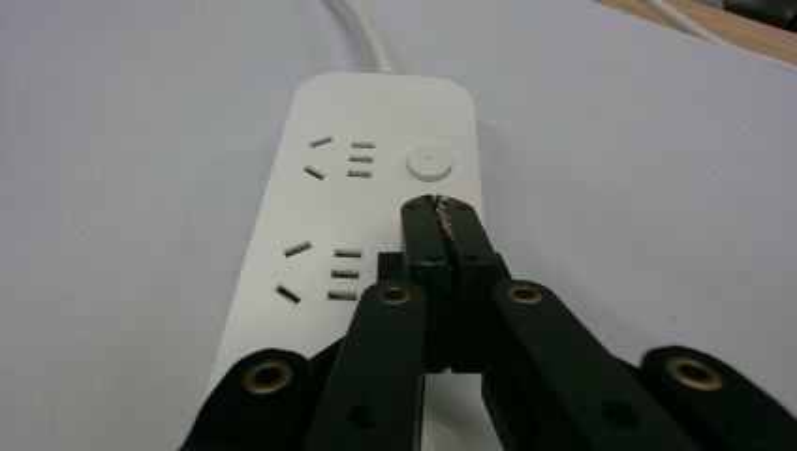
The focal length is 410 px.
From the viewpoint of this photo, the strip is five inches away.
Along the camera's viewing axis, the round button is five inches out.
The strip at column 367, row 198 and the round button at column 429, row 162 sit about one inch from each other.
